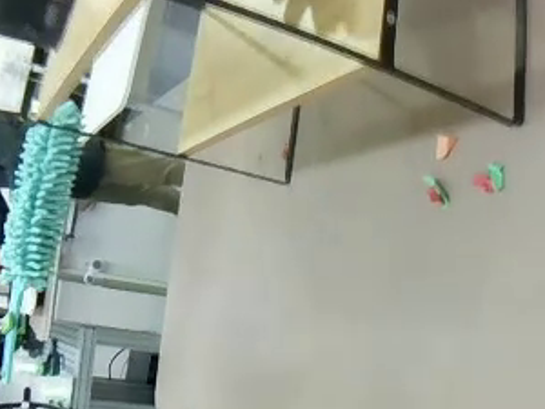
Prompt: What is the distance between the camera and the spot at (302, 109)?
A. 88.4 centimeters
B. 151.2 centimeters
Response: A

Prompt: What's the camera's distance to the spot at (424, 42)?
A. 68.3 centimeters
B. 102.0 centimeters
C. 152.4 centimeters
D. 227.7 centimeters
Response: A

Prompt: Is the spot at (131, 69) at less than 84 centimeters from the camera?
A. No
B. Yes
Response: A

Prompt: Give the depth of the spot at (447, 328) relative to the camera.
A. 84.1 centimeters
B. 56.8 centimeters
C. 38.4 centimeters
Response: B

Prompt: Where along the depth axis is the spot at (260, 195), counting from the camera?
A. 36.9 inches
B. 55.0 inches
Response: A

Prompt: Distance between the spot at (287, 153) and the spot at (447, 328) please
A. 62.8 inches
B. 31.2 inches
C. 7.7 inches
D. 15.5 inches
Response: D

